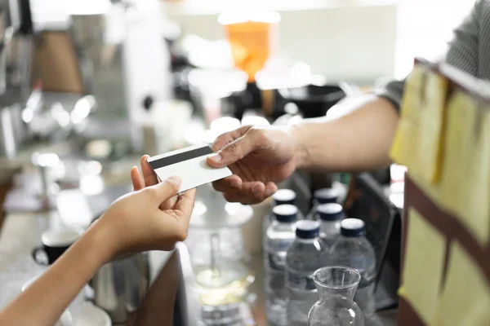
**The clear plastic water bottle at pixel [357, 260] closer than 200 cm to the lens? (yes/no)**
Yes

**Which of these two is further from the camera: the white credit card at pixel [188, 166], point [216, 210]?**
Point [216, 210] is more distant.

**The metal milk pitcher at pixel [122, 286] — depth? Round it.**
Close to 118 cm.

